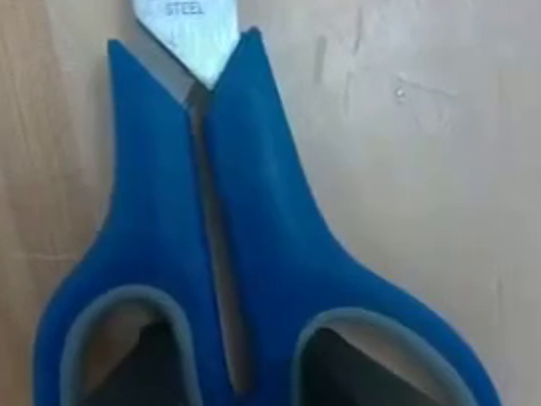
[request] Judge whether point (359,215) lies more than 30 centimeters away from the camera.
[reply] no
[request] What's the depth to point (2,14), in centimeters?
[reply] Somewhere near 9.9 centimeters.
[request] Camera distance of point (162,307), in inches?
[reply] 3.8 inches.
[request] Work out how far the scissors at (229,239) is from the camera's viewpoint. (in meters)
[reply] Roughly 0.102 meters from the viewpoint.
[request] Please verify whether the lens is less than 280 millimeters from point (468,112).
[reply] yes
